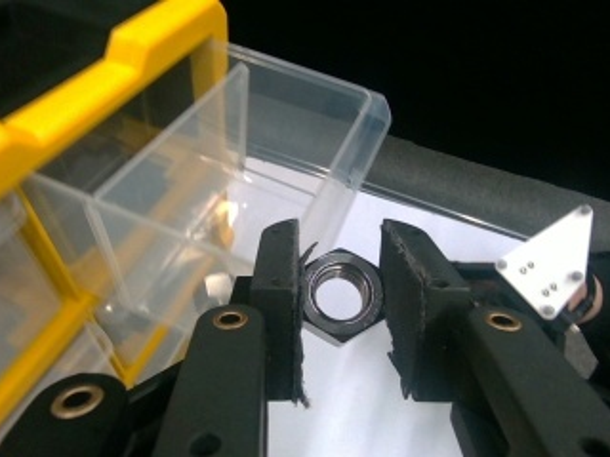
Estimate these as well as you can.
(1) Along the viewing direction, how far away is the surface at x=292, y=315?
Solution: around 79 millimetres
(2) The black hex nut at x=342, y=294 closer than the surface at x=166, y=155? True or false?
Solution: false
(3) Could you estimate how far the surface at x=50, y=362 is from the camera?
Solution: around 184 millimetres
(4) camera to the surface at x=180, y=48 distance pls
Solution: around 186 millimetres
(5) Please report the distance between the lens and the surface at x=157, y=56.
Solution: around 173 millimetres
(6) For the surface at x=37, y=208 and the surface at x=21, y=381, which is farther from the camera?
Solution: the surface at x=21, y=381
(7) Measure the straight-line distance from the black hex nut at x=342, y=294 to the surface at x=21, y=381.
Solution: around 333 millimetres
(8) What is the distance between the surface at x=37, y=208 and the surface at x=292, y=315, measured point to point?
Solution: around 118 millimetres
